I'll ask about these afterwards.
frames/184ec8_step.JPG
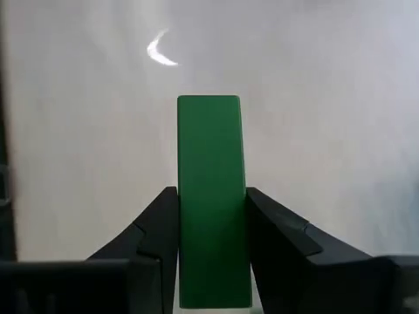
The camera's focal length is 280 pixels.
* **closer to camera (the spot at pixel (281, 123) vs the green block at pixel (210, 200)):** The green block at pixel (210, 200).
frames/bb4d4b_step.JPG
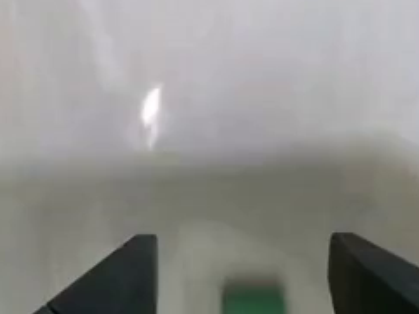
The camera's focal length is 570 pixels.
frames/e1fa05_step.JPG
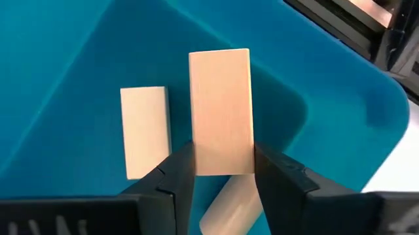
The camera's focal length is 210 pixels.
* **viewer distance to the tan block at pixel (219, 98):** 4 inches.
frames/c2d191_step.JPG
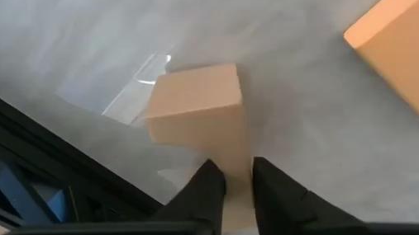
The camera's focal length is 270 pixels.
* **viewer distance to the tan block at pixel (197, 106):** 3 inches.
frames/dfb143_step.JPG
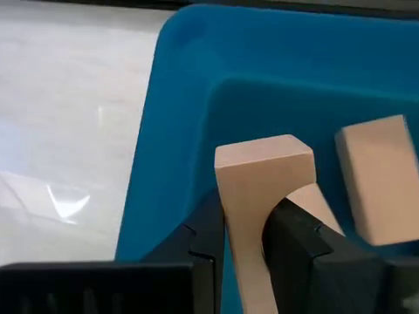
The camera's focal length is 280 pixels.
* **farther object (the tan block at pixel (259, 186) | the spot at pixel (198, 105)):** The spot at pixel (198, 105).
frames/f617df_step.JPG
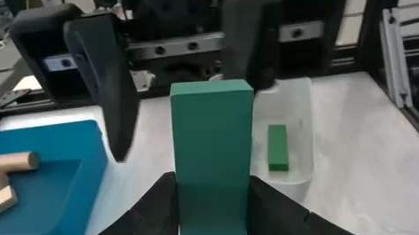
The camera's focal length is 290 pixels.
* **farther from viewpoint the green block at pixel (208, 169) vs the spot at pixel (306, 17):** The spot at pixel (306, 17).
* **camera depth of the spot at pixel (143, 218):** 3 inches.
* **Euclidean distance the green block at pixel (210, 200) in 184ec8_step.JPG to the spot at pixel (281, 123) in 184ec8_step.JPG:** 9 inches.
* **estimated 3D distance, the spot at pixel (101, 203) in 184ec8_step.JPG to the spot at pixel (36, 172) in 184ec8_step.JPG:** 4 inches.
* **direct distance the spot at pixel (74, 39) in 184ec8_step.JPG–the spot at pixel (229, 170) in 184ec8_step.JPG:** 14 inches.
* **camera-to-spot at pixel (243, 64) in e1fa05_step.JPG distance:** 4 inches.
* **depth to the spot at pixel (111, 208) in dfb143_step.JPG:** 8 inches.
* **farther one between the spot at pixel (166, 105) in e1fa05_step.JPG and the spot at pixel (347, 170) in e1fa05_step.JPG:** The spot at pixel (166, 105) in e1fa05_step.JPG.
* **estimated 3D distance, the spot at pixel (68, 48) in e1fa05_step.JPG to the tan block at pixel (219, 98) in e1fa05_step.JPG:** 5 inches.
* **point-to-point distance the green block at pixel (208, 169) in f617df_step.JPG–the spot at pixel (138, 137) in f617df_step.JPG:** 15 inches.
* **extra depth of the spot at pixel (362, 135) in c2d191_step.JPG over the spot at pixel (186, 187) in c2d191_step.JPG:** 2 inches.
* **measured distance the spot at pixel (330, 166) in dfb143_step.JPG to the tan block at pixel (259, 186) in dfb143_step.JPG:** 4 inches.
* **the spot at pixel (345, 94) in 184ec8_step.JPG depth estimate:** 12 inches.
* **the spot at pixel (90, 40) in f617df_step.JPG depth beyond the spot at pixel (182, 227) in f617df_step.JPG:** 2 inches.
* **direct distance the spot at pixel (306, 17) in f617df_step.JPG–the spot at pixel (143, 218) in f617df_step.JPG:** 6 inches.
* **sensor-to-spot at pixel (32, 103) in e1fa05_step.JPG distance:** 6 inches.
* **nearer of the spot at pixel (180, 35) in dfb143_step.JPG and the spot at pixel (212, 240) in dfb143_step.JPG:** The spot at pixel (212, 240) in dfb143_step.JPG.
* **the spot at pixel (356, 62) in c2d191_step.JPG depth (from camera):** 4 inches.
